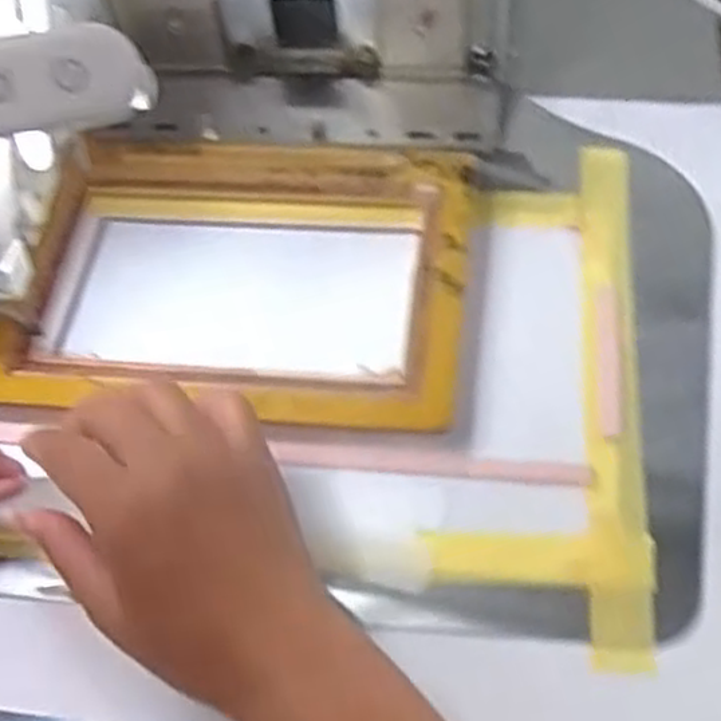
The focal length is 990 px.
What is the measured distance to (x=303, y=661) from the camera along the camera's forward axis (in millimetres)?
333

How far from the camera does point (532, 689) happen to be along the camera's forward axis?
15.01 inches

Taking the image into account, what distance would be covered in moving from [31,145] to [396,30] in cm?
24.6

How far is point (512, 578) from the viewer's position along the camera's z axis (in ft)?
1.346

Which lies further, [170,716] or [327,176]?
[327,176]

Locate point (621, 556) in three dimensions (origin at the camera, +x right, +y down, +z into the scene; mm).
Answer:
(109, 82, 410)

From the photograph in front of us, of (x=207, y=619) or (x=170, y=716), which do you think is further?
(x=170, y=716)

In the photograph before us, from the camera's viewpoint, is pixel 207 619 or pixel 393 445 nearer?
pixel 207 619

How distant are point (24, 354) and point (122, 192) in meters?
0.116

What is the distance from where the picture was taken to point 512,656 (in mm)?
391

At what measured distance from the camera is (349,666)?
0.337 metres

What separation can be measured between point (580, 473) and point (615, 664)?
0.085 m

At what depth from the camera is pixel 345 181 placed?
52.3cm

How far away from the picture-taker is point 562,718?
1.225 ft

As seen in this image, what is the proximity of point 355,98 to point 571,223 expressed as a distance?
0.143m

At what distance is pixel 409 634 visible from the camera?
15.63 inches

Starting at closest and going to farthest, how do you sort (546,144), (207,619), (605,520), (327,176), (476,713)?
(207,619) < (476,713) < (605,520) < (327,176) < (546,144)

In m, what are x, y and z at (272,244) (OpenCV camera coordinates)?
(-0.048, -0.064, 0.546)

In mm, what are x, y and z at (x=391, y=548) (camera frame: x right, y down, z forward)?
(14, 81, 422)

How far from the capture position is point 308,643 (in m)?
0.336

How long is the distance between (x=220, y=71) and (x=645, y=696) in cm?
40.3

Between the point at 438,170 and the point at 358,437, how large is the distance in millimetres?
160

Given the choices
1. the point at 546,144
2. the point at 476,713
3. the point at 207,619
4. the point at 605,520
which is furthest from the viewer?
the point at 546,144
